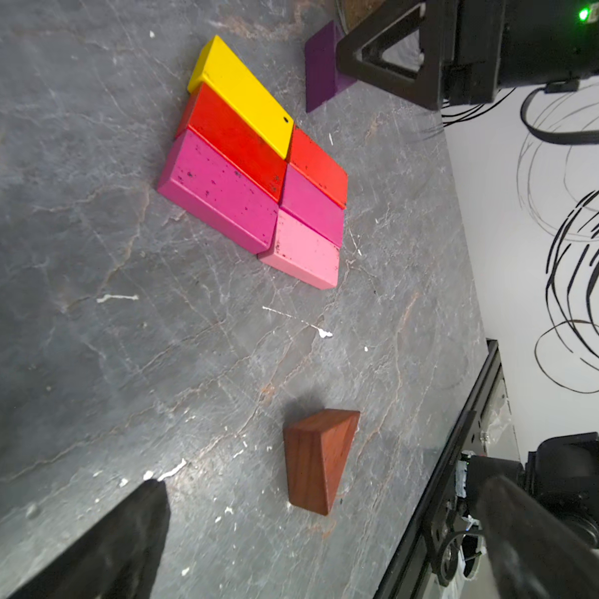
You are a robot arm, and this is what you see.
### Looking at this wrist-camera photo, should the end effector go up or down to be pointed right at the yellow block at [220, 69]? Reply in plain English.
In the wrist camera image, pointing straight at the yellow block at [220, 69] requires the gripper to move up.

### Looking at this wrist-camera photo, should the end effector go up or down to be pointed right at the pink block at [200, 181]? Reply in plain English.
In the wrist camera image, pointing straight at the pink block at [200, 181] requires the gripper to move up.

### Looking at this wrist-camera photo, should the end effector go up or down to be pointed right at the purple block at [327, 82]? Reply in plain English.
In the wrist camera image, pointing straight at the purple block at [327, 82] requires the gripper to move up.

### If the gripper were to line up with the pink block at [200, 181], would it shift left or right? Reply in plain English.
To bring the tool in line with the pink block at [200, 181], nudge it left.

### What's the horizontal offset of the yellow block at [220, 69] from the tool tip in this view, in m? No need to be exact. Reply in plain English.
Taken left-right from the claw, the yellow block at [220, 69] is located 0.05m to the left.

